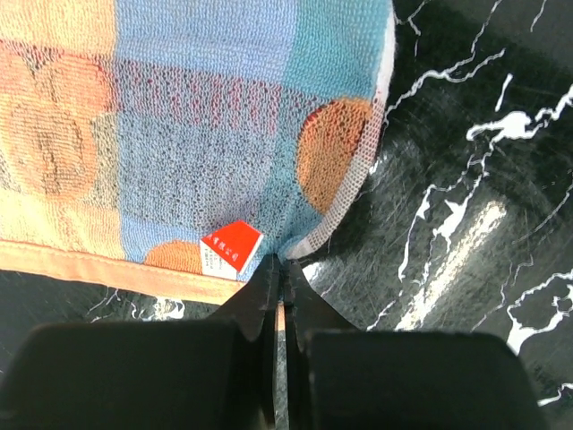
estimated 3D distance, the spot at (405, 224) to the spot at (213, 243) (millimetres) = 76
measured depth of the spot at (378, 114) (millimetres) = 115
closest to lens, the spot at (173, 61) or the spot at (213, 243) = spot at (173, 61)
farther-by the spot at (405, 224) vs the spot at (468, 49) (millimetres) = 28
